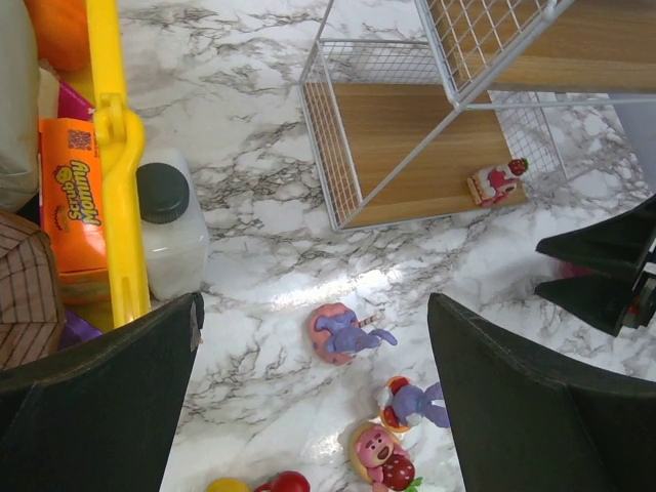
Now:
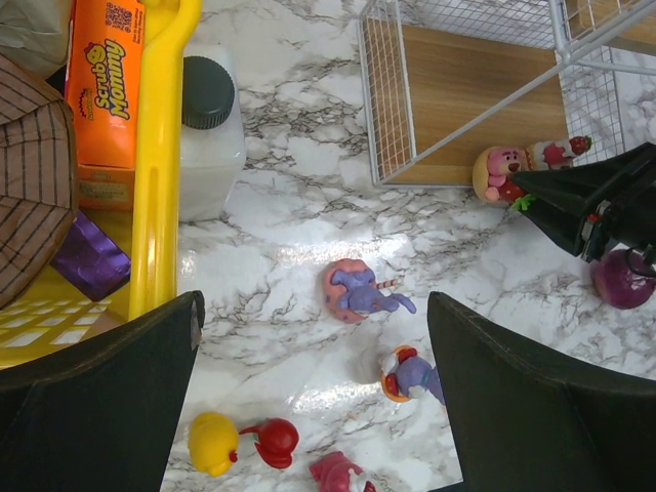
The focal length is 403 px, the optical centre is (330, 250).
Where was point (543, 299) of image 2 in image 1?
[522, 305]
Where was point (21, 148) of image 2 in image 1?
[9, 279]
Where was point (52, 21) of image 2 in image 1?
[23, 163]
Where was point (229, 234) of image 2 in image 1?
[212, 302]
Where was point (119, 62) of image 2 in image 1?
[85, 177]
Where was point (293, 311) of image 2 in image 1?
[285, 363]
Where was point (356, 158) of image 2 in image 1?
[318, 209]
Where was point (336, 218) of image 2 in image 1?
[310, 268]
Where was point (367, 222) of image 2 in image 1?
[340, 266]
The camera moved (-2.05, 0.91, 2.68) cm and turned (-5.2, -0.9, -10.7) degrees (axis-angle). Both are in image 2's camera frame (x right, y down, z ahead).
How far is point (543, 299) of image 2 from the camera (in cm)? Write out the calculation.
Same point in image 1: (522, 305)
Lens distortion: small
With the camera's turn undone = (522, 305) rotated by (5.2, 0.9, 10.7) degrees = (517, 304)
Shift in x = 517 - 543 = -26 px
Pixels from centre = 517 - 330 = 187 px
Depth = (focal length * move right - pixels from centre * move ahead) / shift = (403 * (-2.05) - 187 * 2.68) / (-26) = (-826.15 - 501.16) / (-26) = -1327.31 / (-26) = 51.1 cm
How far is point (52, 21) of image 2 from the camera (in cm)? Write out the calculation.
Same point in image 1: (23, 163)
Lens distortion: small
With the camera's turn undone = (23, 163) rotated by (5.2, 0.9, 10.7) degrees = (49, 69)
Shift in y = 69 - 21 = 48 px
Pixels from centre = 69 - 250 = -181 px
Depth = (focal length * move down - pixels from centre * move ahead) / shift = (403 * 0.91 - (-181) * 2.68) / 48 = (366.73 - (-485.08)) / 48 = 851.81 / 48 = 17.7 cm
